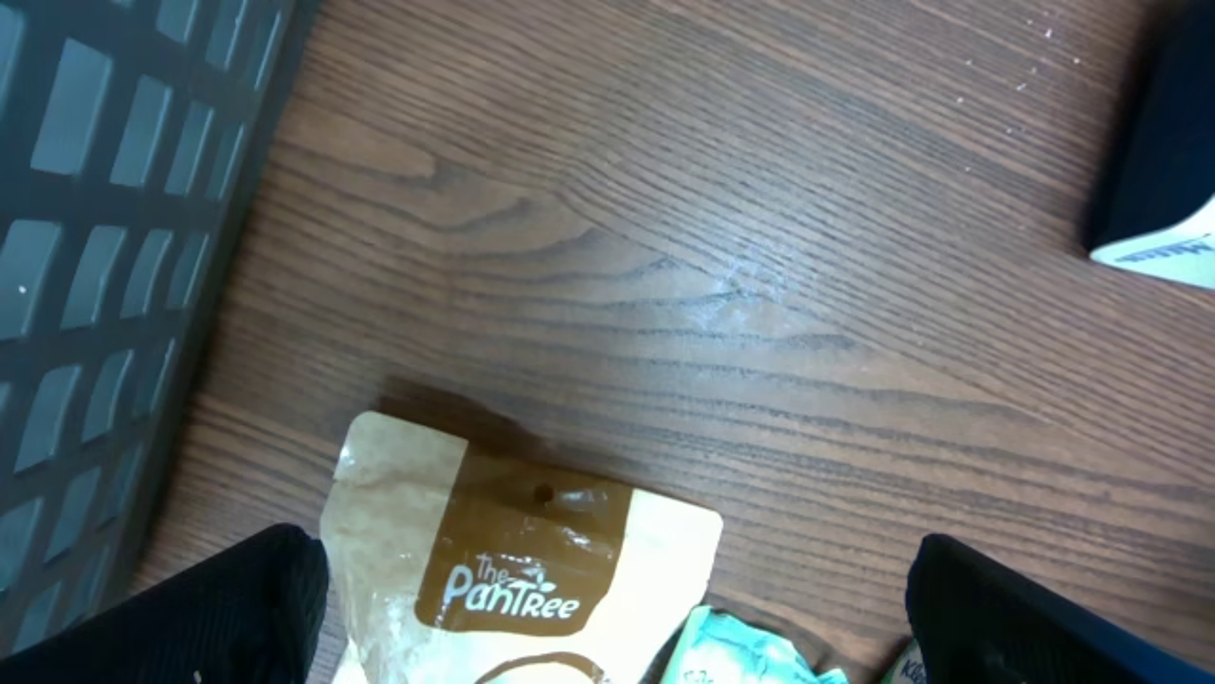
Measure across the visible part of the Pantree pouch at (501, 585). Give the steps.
Physical size ≈ 14.2 cm
Opposite edges: (321, 533), (669, 634)
Apparent size = sqrt((669 - 321)^2 + (634 - 533)^2) = 362 px
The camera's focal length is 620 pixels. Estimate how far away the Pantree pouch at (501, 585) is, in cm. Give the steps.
Depth = focal length * physical size / apparent size = 620 * 14.2 / 362 = 24.3 cm
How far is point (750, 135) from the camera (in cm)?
24.9
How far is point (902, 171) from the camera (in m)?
0.255
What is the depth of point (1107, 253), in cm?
24.9
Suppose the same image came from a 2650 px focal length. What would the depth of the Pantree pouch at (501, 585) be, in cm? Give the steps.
Depth = focal length * physical size / apparent size = 2650 * 14.2 / 362 = 104.0 cm
